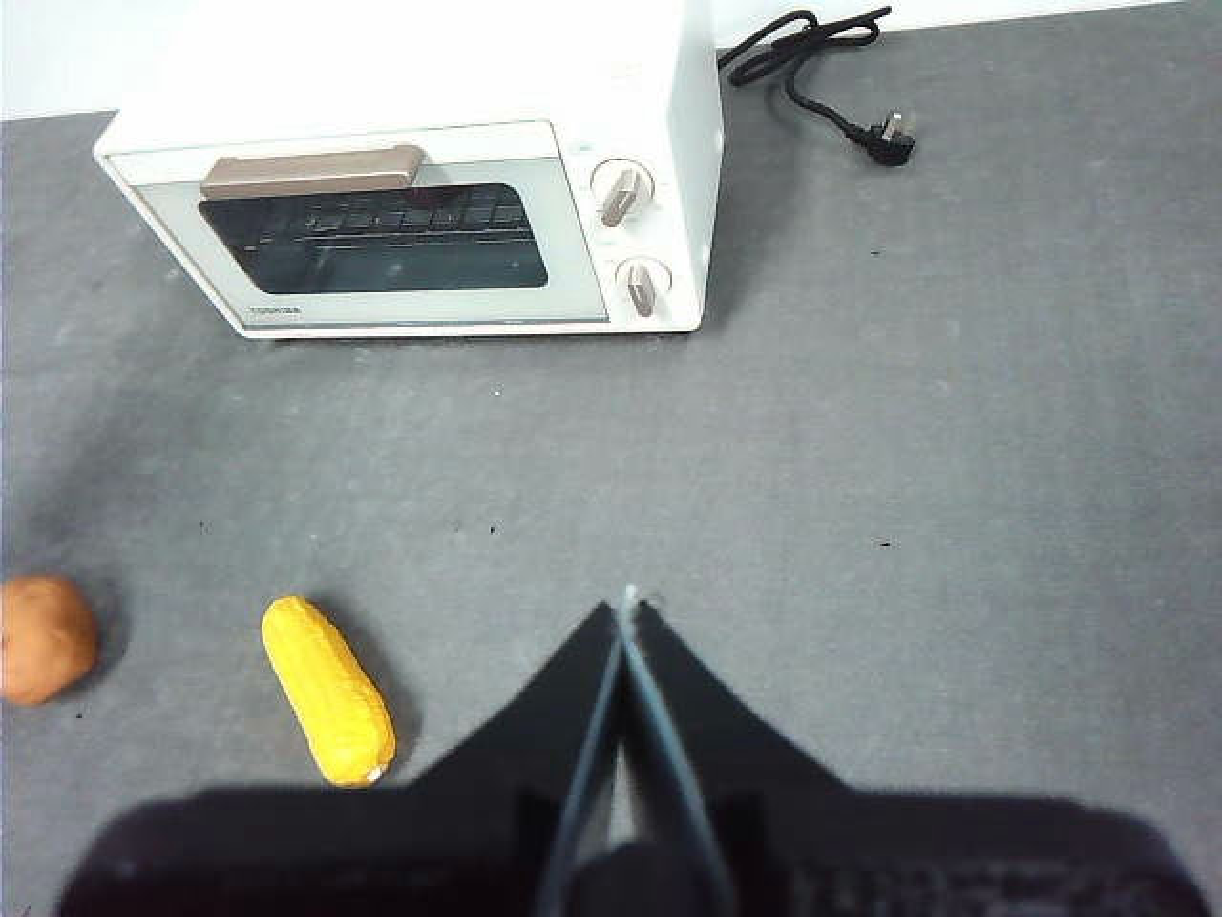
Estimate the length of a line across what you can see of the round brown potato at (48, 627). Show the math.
Real size ≈ 7.5 cm
Edges: (48, 577), (48, 698)
Apparent size = 698 − 577 = 121 px
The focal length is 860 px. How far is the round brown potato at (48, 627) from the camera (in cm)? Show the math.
Depth = focal length × real size ÷ apparent size = 860 × 7.5 ÷ 121 = 53.3 cm
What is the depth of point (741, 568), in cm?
51.8
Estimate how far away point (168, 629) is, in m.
0.563
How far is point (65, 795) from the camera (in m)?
0.510
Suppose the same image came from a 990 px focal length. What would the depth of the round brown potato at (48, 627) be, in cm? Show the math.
Depth = focal length × real size ÷ apparent size = 990 × 7.5 ÷ 121 = 61.4 cm
